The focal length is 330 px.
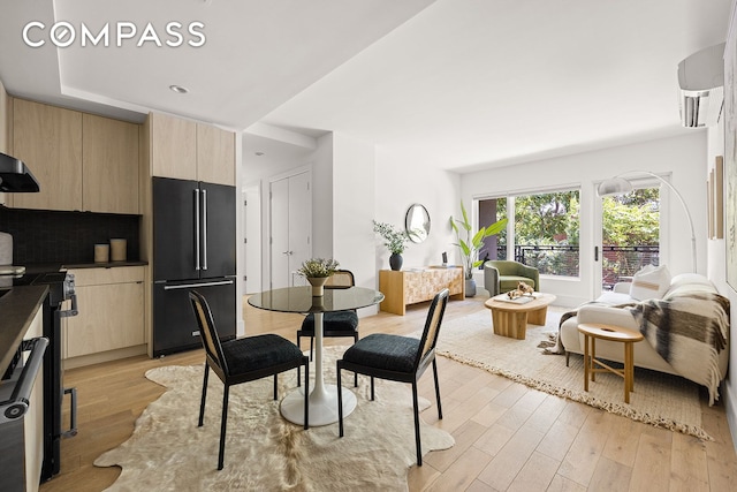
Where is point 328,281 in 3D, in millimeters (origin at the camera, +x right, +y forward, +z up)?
(-370, 3092, -332)

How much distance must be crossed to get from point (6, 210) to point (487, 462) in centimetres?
412

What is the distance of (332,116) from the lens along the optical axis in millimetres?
3896

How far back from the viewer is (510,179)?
20.2 feet

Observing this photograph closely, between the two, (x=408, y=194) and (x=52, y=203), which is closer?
(x=52, y=203)

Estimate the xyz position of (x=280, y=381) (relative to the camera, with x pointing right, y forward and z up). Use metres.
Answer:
(-0.68, 2.56, -1.05)

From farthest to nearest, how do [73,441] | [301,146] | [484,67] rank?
[301,146] > [484,67] > [73,441]

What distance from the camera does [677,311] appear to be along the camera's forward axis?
2312mm

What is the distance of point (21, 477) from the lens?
0.82 m

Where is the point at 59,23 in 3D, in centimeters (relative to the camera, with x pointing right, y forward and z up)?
(-185, 199, 133)

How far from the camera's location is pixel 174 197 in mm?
3184

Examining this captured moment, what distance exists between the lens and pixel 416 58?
8.70ft

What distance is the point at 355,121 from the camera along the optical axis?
13.3 ft

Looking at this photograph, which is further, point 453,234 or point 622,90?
point 453,234

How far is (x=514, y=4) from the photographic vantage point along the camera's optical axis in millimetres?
2053

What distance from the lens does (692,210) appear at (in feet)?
14.3

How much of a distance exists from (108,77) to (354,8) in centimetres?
212

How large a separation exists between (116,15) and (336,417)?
2.73 meters

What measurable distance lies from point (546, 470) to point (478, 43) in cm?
271

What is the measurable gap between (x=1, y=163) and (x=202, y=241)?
68.3 inches

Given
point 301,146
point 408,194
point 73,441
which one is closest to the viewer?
point 73,441

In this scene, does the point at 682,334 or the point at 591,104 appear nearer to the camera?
the point at 682,334

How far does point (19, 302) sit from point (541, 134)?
16.9 ft
